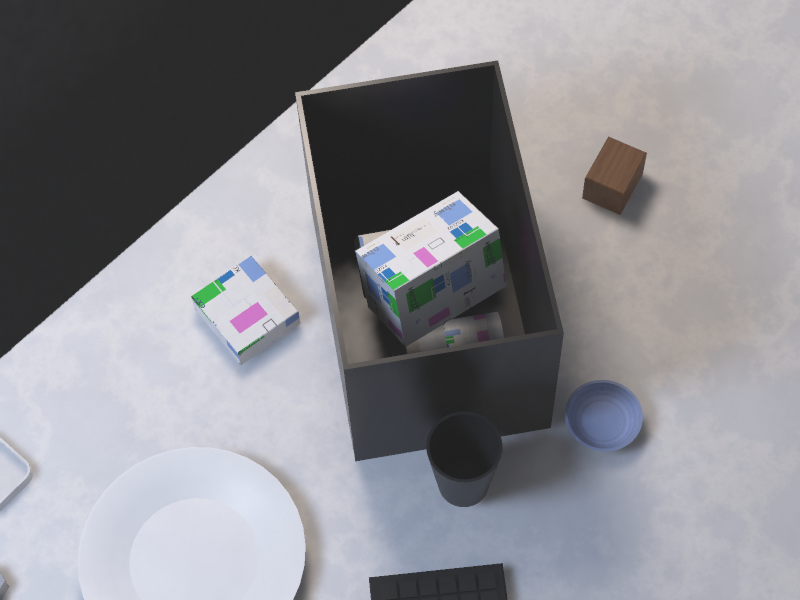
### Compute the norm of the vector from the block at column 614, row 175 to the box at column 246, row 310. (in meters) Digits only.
0.41

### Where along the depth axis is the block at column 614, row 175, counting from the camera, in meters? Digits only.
1.84

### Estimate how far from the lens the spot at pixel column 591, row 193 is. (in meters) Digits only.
1.86

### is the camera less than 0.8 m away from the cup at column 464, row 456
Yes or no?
No.

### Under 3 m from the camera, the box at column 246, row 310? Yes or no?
Yes.

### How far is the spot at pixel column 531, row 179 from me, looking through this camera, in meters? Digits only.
1.89

